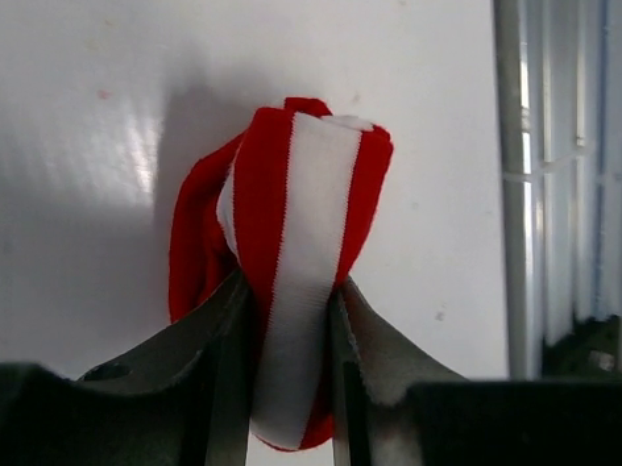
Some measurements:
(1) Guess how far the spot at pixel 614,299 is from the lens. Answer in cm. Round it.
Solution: I'd say 31 centimeters.
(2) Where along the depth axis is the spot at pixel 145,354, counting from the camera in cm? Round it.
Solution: It's roughly 8 centimeters from the lens.
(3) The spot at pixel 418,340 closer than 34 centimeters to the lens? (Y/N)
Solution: Y
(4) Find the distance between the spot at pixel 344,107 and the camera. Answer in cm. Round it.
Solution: It's roughly 17 centimeters from the lens.
